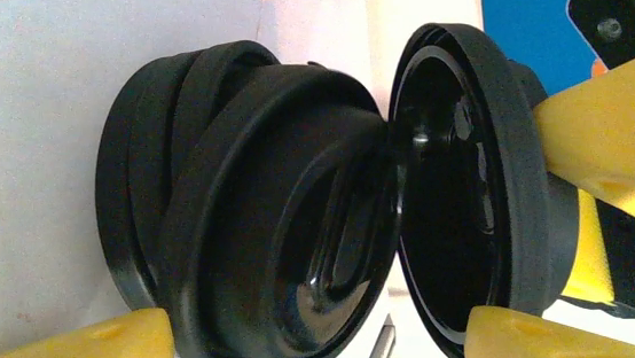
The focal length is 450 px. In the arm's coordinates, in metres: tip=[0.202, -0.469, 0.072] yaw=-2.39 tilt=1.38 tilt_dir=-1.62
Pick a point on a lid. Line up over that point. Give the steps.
Lid: at (460, 235)
Where the gripper would land: (272, 328)
Error right in the image ~ 0.050 m
Error up in the image ~ 0.024 m
Image right, in the arm's axes = (cos(yaw), sin(yaw)) = (cos(-2.39), sin(-2.39)) = (-0.731, -0.683)
Image up, in the arm's axes = (-sin(yaw), cos(yaw)) = (0.683, -0.731)
Move = error right * image right + error up * image up = 0.050 * (-0.731, -0.683) + 0.024 * (0.683, -0.731) = (-0.020, -0.052) m
Goal = tip + move = (0.202, -0.469) + (-0.020, -0.052) = (0.182, -0.521) m
Distance to move = sqrt((-0.020)**2 + (-0.052)**2) = 0.056 m
Already lined up (within 0.02 m)? 0.056 >= 0.02, so no
